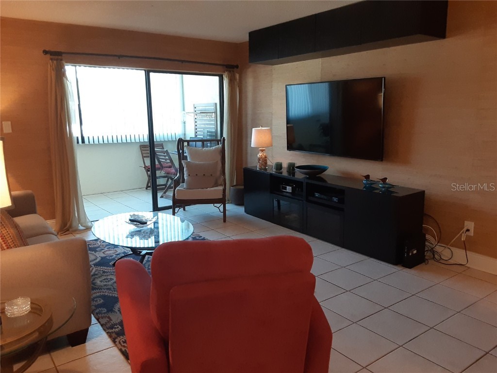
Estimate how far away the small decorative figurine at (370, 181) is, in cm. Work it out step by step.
Edge pixels: (362, 181), (380, 181)
Actual size ≈ 17.7 cm
Size in pixels = 380 - 362 = 18 px
Focal length ≈ 390 px
Distance = focal length · actual size / size in pixels = 390 · 17.7 / 18 = 383.5 cm
